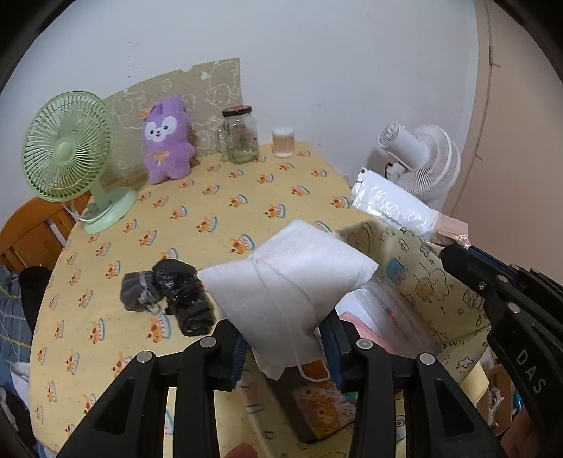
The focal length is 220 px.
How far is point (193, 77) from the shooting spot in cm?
39.6

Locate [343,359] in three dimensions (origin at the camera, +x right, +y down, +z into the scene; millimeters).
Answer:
(22, 43, 71)

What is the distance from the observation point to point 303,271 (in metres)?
0.105

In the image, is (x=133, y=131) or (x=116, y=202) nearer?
(x=116, y=202)

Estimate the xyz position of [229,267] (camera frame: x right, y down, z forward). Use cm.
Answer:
(-2.7, 1.1, 10.7)

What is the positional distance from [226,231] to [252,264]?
23.6 cm

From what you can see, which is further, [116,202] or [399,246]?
[116,202]

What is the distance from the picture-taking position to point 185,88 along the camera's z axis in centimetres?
41.0

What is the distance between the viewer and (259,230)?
328 millimetres

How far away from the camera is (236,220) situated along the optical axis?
348 mm

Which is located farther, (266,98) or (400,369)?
(266,98)

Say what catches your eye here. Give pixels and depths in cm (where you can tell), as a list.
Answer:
- green desk fan (69,152)
- purple plush toy (167,141): 41.5 cm
- glass jar (241,134)
- small container (283,143): 49.3 cm
- yellow cartoon-print bag (415,268): 18.8 cm
- table (218,197): 40.1 cm

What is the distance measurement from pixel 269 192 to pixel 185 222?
6.47 inches

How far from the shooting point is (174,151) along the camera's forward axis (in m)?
0.433

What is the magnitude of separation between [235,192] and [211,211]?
0.222 ft

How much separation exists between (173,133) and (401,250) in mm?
517

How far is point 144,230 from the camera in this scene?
0.347 m

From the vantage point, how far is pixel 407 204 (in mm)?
117
